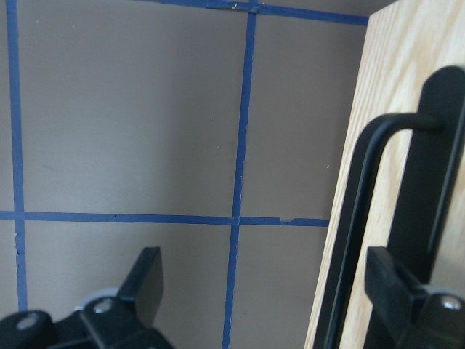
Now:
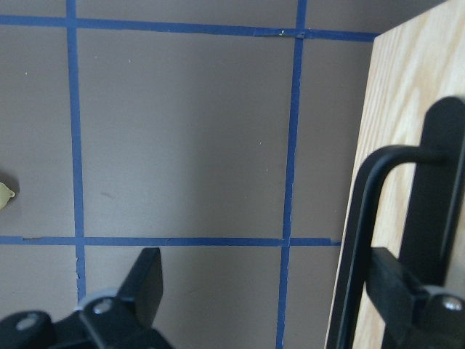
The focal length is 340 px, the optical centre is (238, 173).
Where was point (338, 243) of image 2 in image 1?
[288, 223]
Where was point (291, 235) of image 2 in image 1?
[241, 214]
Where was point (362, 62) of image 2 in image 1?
[315, 41]
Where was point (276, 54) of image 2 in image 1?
[228, 28]
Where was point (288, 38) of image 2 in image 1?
[241, 12]
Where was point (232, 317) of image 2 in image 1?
[180, 296]
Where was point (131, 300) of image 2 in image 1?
on the gripper
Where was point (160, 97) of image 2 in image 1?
[106, 66]
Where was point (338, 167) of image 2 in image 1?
[290, 147]
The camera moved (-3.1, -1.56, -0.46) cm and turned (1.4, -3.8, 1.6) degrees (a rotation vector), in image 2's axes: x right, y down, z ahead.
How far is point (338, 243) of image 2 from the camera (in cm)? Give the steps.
In image 1: (288, 223)
Lens distortion: small
Corrected for the turn = (288, 223) rotated by (-1.4, 3.8, -1.6) degrees = (313, 230)
Shift in x = 313 - 338 = -25 px
Pixels from centre = 313 - 238 = 75 px
Depth = (focal length × move right - pixels from centre × move ahead) / shift = (340 × (-3.1) - 75 × (-0.46)) / (-25) = (-1054 - (-34.5)) / (-25) = -1019.5 / (-25) = 40.8 cm
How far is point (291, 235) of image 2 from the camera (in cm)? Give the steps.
In image 1: (241, 214)
Lens distortion: small
Corrected for the turn = (241, 214) rotated by (-1.4, 3.8, -1.6) degrees = (265, 222)
Shift in x = 265 - 291 = -26 px
Pixels from centre = 265 - 238 = 27 px
Depth = (focal length × move right - pixels from centre × move ahead) / shift = (340 × (-3.1) - 27 × (-0.46)) / (-26) = (-1054 - (-12.42)) / (-26) = -1041.58 / (-26) = 40.1 cm
